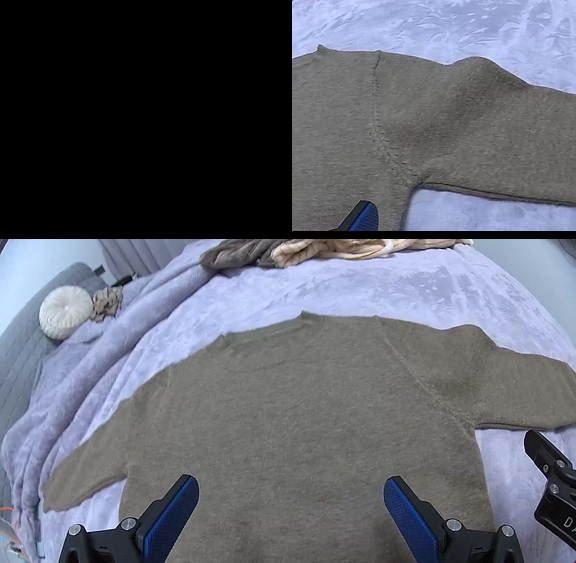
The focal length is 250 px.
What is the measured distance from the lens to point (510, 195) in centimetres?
17.7

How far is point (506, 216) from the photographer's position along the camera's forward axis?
0.168m

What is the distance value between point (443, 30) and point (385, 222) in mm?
270

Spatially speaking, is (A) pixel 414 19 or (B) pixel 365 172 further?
(A) pixel 414 19

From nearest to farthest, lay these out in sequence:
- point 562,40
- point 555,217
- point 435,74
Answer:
point 555,217
point 435,74
point 562,40

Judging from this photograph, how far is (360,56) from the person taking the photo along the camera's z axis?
31.5 centimetres

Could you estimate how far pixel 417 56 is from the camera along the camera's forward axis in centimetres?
31.3

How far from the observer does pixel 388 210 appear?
17.8cm

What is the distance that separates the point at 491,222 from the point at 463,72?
0.472ft

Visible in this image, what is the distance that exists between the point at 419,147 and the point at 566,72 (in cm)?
19.6

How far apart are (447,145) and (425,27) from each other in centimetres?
20.4

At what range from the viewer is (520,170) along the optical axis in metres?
0.190

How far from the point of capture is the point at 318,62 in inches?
12.71

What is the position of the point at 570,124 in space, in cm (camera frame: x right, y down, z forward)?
(13.0, 0.7, 21.3)

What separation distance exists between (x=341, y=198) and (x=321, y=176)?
33 mm

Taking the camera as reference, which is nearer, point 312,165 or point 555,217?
point 555,217

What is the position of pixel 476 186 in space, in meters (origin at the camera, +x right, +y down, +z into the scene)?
(0.032, 0.055, 0.186)

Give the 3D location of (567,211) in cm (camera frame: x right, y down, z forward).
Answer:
(10.1, 7.4, 16.2)

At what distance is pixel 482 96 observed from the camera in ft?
0.782

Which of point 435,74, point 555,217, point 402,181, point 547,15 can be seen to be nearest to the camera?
point 555,217

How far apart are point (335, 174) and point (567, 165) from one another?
0.205m

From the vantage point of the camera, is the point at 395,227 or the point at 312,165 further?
the point at 312,165

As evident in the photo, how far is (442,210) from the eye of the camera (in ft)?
0.589
